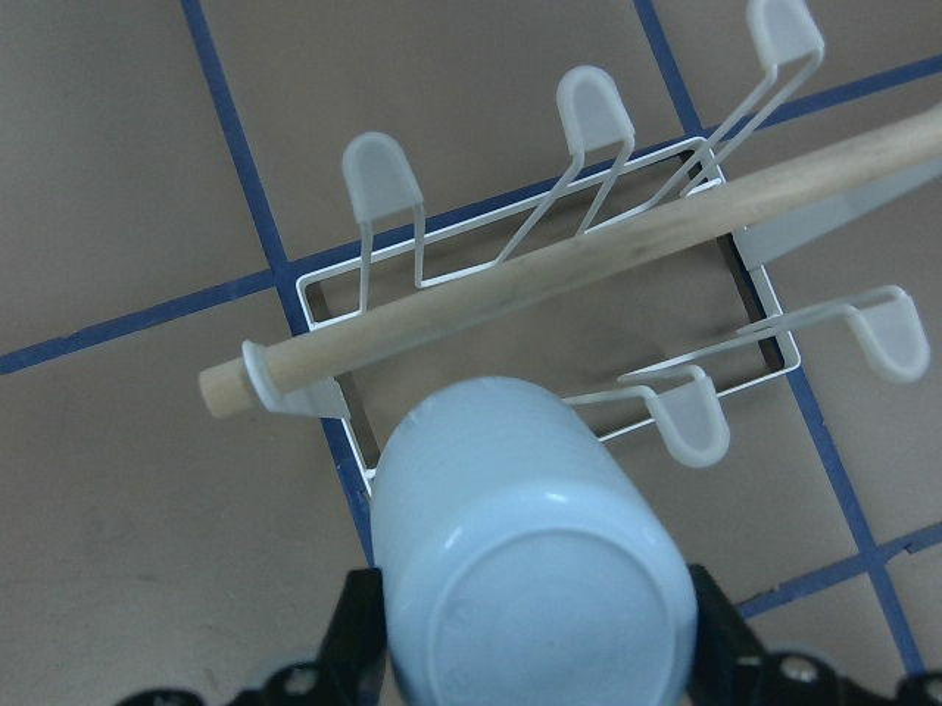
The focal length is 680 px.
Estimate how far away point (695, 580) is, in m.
0.142
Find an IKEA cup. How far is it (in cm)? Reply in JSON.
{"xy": [530, 558], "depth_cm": 12.9}
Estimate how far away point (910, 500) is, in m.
0.353
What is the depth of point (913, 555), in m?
0.350
